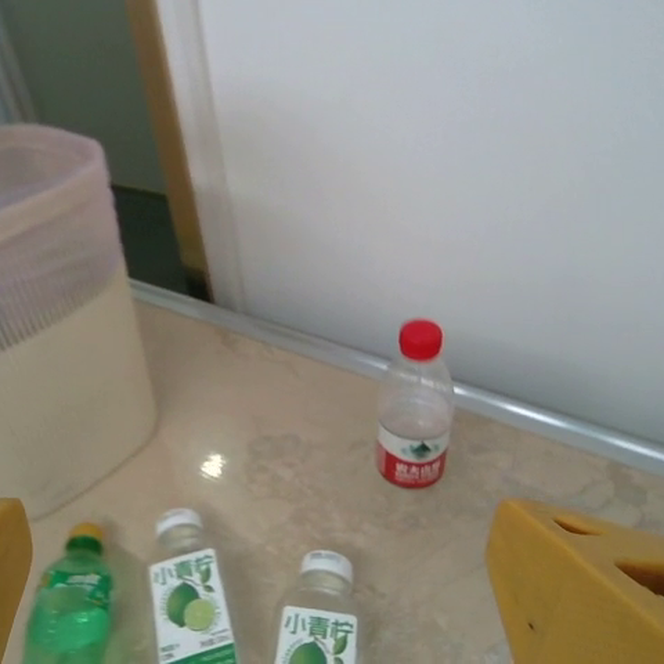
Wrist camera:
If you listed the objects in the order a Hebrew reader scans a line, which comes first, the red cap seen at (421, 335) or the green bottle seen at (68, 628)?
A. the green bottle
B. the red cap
B
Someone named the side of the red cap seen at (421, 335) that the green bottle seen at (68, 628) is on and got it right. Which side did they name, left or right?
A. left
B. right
A
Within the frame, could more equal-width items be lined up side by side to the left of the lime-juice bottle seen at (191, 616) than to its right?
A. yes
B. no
B
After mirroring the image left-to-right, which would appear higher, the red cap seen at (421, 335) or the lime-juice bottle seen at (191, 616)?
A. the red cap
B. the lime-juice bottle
A
